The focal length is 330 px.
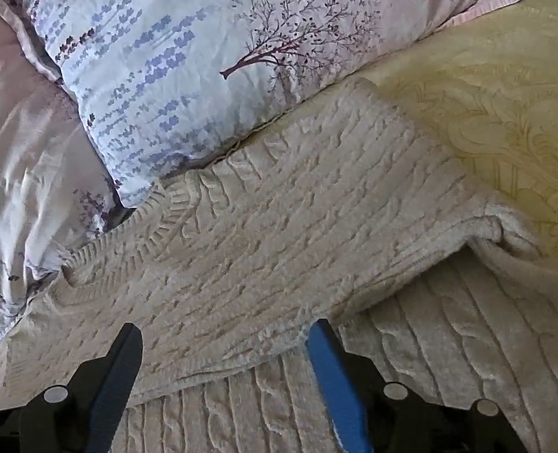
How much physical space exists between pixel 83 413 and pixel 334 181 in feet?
0.51

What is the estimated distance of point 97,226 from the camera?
30.8 cm

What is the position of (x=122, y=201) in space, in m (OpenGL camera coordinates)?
(-0.146, 0.025, -0.289)

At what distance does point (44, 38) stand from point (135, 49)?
13.2 centimetres

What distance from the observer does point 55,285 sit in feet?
1.00

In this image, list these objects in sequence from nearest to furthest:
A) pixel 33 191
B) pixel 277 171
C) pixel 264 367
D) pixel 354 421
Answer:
pixel 354 421
pixel 264 367
pixel 277 171
pixel 33 191

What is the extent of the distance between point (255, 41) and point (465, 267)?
0.21m

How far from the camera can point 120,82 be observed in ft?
0.79

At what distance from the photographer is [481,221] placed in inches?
4.12

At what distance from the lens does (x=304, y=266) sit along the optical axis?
15.6cm

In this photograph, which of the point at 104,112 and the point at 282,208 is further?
the point at 104,112

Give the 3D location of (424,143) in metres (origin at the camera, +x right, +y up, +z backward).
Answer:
(0.070, 0.040, -0.145)

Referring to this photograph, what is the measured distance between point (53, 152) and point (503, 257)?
14.67 inches

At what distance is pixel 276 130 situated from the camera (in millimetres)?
266

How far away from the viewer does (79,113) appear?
266 millimetres

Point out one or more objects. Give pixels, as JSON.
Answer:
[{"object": "yellow patterned blanket", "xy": [552, 119]}, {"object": "cream cable-knit sweater", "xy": [254, 270]}]

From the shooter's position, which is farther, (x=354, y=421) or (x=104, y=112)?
(x=104, y=112)

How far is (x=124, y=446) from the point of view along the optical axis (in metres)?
0.14
